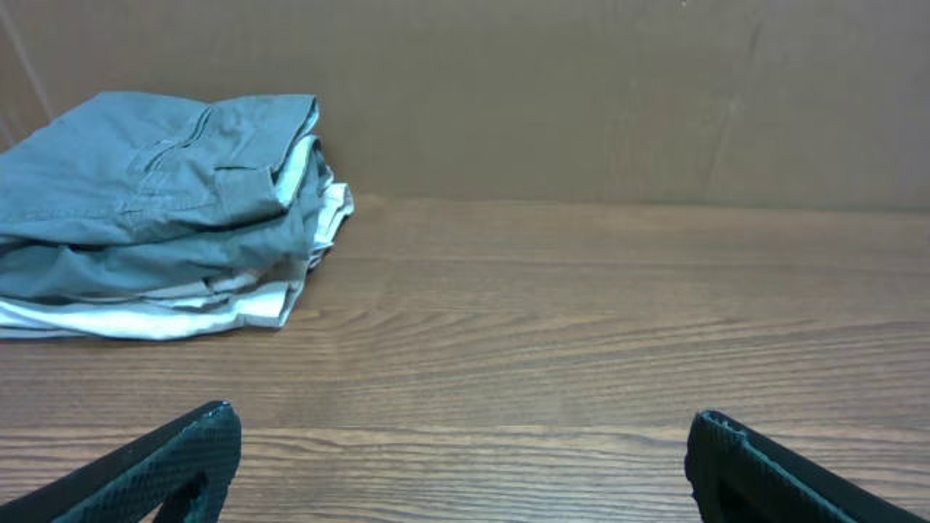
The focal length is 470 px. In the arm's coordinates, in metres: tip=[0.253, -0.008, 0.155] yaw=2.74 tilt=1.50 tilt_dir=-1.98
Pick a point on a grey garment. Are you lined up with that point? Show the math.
Grey garment: pixel (143, 209)
Where the gripper would land if lowered vertically: below the image
Error right in the image ≈ -0.229 m
Error up in the image ≈ 0.245 m
Image right, in the arm's axes = (cos(yaw), sin(yaw)) = (cos(2.74), sin(2.74)) = (-0.920, 0.391)
Image up, in the arm's axes = (-sin(yaw), cos(yaw)) = (-0.391, -0.920)
Move = error right × image right + error up × image up = -0.229 × (-0.920, 0.391) + 0.245 × (-0.391, -0.920) = (0.115, -0.315) m
New position = tip + move = (0.253, -0.008) + (0.115, -0.315) = (0.368, -0.323) m
Distance to move = √(0.115² + (-0.315)²) = 0.335 m
Lined up (within 0.02 m)? 0.335 ≥ 0.02, so no
